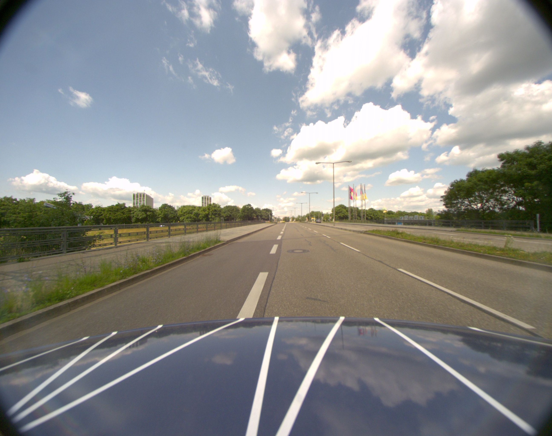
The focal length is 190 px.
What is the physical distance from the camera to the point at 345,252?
28.7ft

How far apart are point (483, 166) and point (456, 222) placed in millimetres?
8071

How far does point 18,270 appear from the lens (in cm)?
574

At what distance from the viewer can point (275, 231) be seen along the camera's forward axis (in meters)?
24.9

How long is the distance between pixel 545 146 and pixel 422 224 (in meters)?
17.5

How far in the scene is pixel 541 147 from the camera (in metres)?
18.1

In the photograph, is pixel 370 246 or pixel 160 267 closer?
pixel 160 267

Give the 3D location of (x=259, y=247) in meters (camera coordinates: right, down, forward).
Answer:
(-1.02, 1.61, 11.42)

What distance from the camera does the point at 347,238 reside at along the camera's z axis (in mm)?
13845

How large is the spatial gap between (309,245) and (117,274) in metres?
8.53

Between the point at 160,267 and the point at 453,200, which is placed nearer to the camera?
the point at 160,267

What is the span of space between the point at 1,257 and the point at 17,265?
1.44 feet

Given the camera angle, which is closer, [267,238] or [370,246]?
[370,246]

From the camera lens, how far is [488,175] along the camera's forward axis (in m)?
21.7

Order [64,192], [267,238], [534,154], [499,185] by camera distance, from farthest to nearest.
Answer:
[499,185] → [534,154] → [267,238] → [64,192]

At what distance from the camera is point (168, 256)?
7405 mm

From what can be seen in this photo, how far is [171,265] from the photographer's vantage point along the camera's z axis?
6.76 meters

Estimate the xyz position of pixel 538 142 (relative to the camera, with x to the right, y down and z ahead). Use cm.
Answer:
(2457, -730, 1826)

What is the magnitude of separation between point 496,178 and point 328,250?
24616 millimetres

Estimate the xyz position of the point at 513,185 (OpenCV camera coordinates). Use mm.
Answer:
(27981, -4032, 22900)

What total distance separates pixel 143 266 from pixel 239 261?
3.15 meters

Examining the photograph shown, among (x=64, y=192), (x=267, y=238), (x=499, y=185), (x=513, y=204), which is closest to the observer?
(x=64, y=192)

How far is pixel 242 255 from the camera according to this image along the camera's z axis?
904 centimetres
